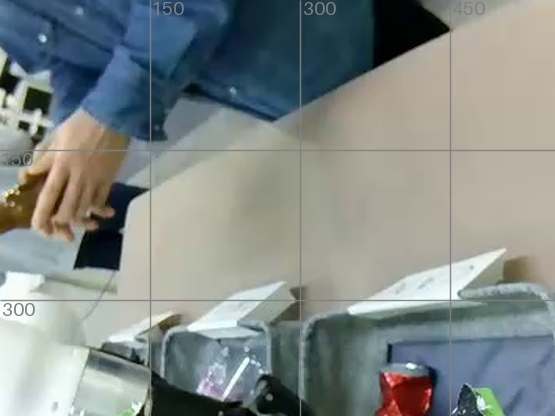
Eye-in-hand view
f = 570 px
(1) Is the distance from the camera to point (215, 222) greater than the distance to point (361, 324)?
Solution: Yes
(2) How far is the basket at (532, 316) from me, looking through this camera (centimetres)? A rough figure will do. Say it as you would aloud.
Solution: Forty-six centimetres
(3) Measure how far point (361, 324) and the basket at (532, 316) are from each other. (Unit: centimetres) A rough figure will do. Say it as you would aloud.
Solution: Nineteen centimetres
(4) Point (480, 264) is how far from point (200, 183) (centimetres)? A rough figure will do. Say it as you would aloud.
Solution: Sixty-nine centimetres
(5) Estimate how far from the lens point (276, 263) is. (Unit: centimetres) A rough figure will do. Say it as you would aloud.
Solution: Eighty-three centimetres
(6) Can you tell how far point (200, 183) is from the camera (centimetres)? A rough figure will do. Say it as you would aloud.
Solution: One hundred eight centimetres
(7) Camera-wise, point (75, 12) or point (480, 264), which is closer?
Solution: Point (480, 264)
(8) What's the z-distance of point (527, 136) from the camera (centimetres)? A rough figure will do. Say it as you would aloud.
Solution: Fifty-three centimetres
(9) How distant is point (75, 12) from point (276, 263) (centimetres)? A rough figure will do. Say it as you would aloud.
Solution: Forty-five centimetres
